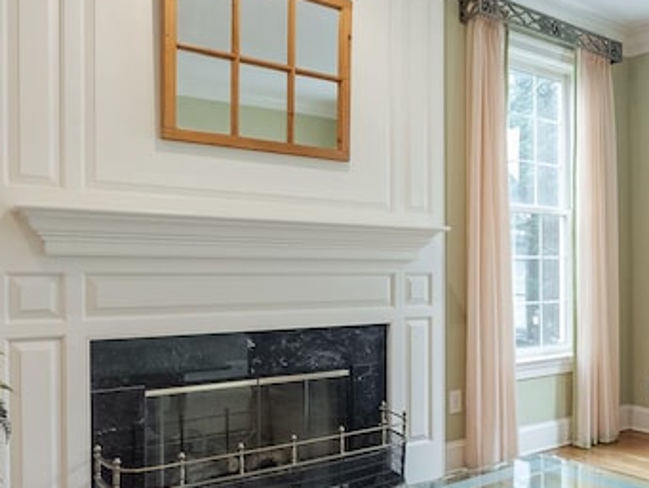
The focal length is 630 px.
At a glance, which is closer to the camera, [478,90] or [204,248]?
[204,248]

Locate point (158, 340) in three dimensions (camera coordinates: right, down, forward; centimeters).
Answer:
(-68, 40, 267)

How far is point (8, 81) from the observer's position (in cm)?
246

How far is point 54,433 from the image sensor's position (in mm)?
2441

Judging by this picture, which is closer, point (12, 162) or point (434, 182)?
point (12, 162)

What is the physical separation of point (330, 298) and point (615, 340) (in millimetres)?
2345

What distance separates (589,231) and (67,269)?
10.6 feet

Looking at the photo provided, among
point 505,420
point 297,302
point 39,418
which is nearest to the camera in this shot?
point 39,418

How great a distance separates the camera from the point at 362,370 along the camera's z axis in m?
3.19

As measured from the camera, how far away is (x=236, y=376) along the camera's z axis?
283 centimetres

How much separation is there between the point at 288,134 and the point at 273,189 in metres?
0.27

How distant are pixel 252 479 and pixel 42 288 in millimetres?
1147

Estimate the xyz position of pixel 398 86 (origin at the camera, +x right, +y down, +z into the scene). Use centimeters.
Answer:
(40, -82, 339)

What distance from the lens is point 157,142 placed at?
8.96 ft

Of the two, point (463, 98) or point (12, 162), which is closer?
point (12, 162)

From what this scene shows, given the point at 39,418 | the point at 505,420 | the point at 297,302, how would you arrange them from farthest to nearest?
1. the point at 505,420
2. the point at 297,302
3. the point at 39,418

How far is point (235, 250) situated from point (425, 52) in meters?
1.59

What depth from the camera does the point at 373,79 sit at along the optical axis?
3307 mm

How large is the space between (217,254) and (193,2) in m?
1.07

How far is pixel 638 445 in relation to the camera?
4042 mm

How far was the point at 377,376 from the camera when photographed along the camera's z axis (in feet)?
10.6

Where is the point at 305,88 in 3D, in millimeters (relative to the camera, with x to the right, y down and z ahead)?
(-82, -729, 3073)

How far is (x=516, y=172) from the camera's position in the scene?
4094 mm
